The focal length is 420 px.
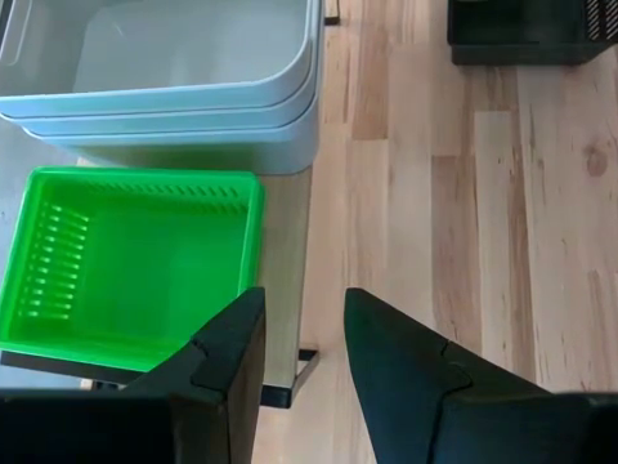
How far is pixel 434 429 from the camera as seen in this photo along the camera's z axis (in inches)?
2.49

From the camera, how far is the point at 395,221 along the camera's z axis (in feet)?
1.444

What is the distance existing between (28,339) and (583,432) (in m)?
0.293

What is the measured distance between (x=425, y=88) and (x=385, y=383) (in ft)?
1.482

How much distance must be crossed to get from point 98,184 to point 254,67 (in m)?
0.131

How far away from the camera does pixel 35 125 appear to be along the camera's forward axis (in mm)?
229

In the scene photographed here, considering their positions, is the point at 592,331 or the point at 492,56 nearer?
the point at 592,331

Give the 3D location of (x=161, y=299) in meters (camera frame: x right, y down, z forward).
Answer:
(-0.105, 0.048, 0.289)

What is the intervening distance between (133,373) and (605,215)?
435 millimetres

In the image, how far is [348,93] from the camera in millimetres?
485

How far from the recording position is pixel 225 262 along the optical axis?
0.290 meters

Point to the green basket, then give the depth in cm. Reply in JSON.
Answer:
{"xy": [131, 272], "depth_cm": 29.5}

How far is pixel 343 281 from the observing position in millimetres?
431

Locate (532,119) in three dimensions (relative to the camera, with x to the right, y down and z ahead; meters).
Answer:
(0.230, -0.116, 0.450)

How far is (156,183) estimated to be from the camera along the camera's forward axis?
0.259 metres

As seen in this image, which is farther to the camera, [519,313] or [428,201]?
[428,201]

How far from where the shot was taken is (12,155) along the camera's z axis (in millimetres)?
1499

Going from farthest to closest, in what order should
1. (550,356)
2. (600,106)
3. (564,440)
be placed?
(600,106) → (550,356) → (564,440)
